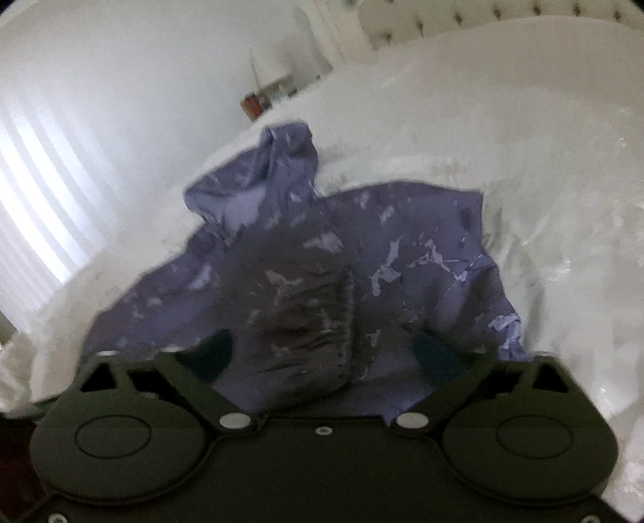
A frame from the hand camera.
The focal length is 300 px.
please estimate depth for the surface at (477, 241)
A rough figure will do.
~6 inches.
please estimate depth for the surface at (549, 76)
A rough figure will do.
~11 inches.
please estimate depth for the surface at (228, 82)
A rough figure will do.
~52 inches.
please estimate depth for the surface at (479, 363)
A rough figure will do.
~3 inches.
please estimate depth for the surface at (405, 396)
A rough figure will do.
~5 inches.
please estimate depth for the surface at (217, 126)
A rough figure will do.
~54 inches.
